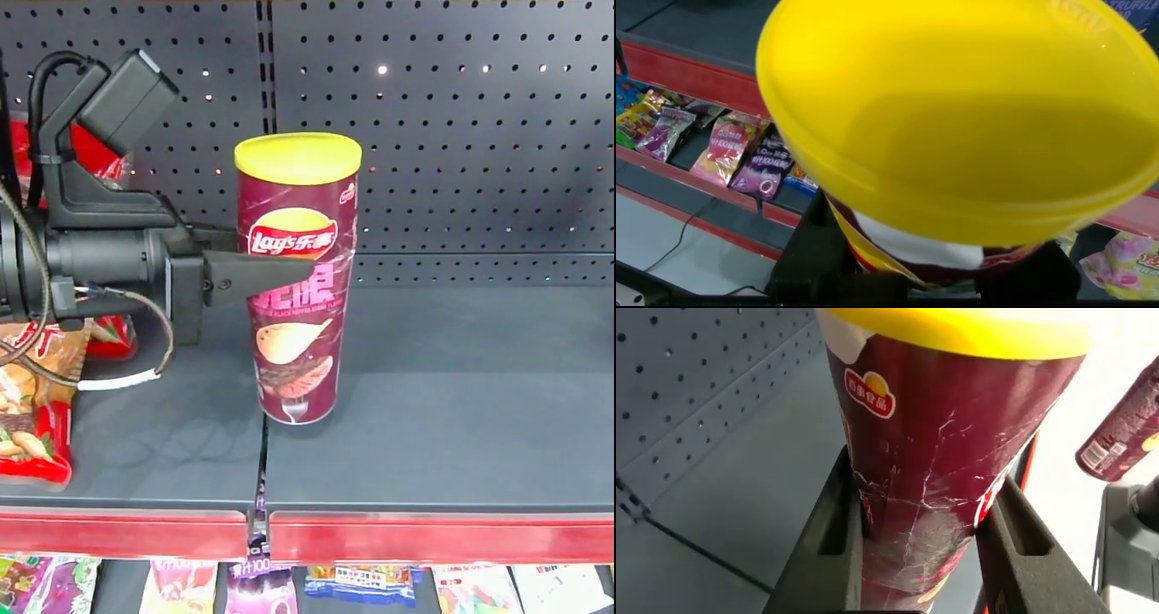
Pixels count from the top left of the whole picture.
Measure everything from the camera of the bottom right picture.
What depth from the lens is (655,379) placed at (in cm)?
26.6

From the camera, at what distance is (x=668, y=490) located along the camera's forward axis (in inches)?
12.20

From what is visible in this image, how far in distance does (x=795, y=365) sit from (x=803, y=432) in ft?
0.36

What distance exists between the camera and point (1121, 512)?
22.10 inches

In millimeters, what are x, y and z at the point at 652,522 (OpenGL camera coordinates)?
(-200, -53, -290)

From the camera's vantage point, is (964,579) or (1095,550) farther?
(1095,550)

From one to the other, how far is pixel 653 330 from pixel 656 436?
84 millimetres

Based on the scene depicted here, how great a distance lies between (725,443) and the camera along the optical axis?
0.35 m

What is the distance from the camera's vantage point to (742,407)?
368 mm

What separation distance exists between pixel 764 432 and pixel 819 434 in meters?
0.06

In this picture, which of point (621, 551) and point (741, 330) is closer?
point (621, 551)

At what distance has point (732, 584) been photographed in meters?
0.27

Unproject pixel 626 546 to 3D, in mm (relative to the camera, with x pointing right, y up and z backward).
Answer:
(-210, -69, -275)

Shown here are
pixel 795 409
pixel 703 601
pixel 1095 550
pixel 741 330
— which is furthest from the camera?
pixel 1095 550

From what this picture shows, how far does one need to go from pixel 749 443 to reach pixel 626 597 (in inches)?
6.52

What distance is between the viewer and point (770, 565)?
0.920ft

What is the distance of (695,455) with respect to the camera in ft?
1.08
